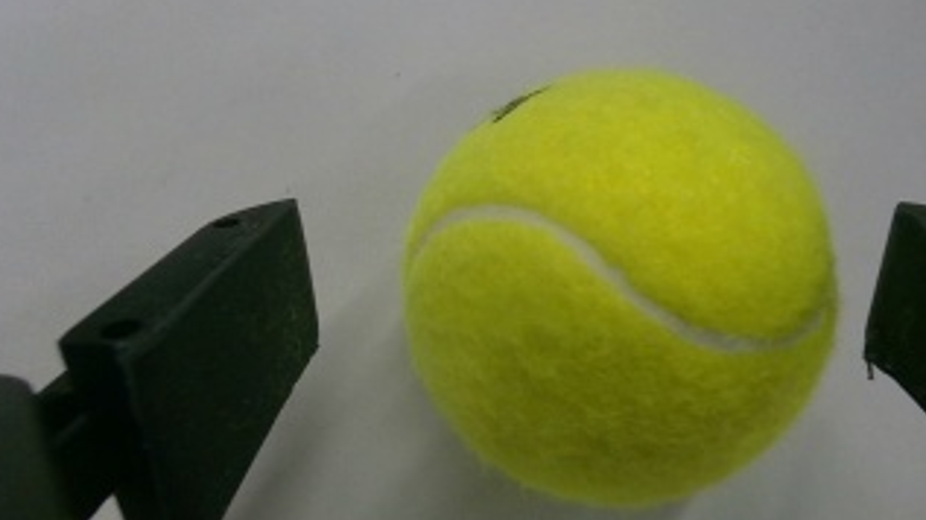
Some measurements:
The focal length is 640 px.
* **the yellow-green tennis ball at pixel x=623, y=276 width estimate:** 2 inches
